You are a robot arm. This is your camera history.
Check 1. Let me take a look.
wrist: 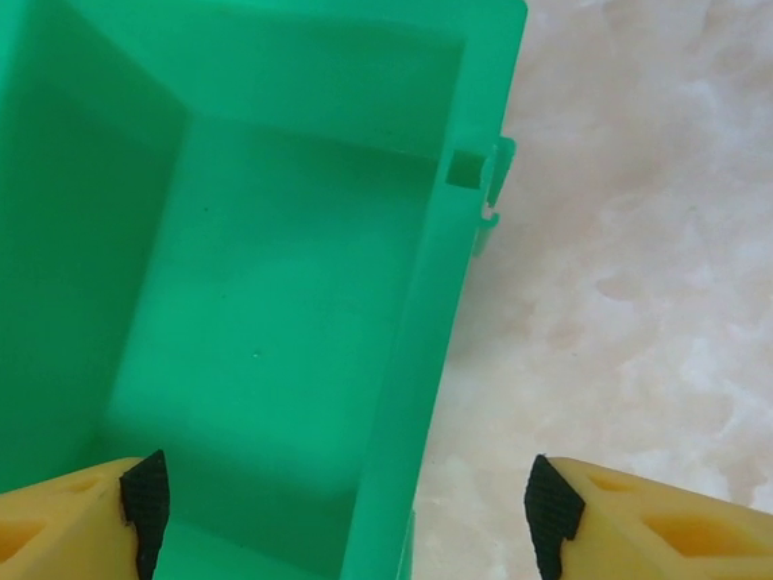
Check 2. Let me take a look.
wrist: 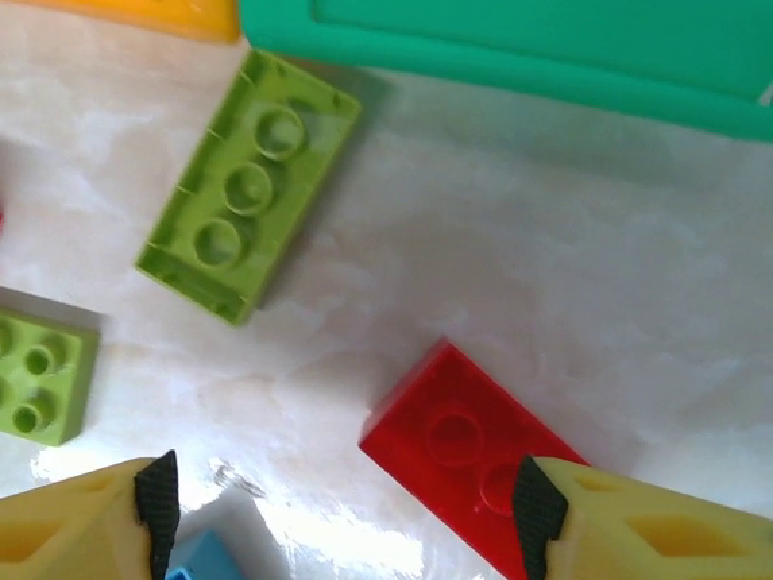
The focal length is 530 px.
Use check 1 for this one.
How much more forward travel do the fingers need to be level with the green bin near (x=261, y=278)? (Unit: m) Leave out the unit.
0.100
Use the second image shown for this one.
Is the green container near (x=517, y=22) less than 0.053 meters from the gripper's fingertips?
No.
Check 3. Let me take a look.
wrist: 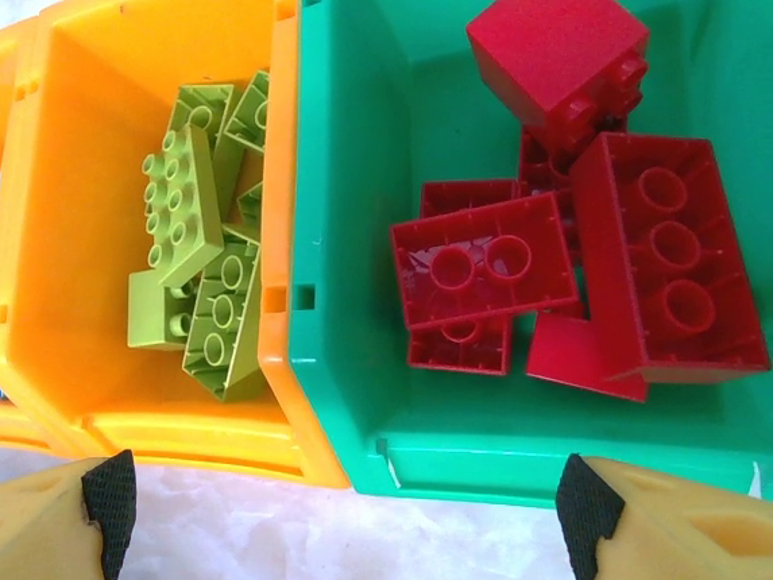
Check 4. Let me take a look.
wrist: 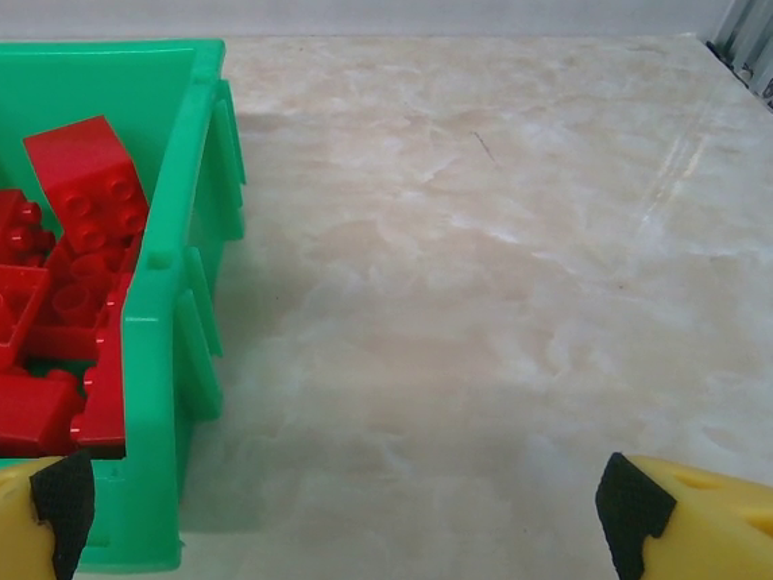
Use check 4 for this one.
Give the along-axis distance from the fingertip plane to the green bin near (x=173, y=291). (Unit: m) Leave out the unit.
0.042
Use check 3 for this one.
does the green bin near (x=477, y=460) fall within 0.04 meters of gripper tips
No.
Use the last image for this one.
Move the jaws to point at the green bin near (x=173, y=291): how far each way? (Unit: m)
0.040 to the left; 0.017 up
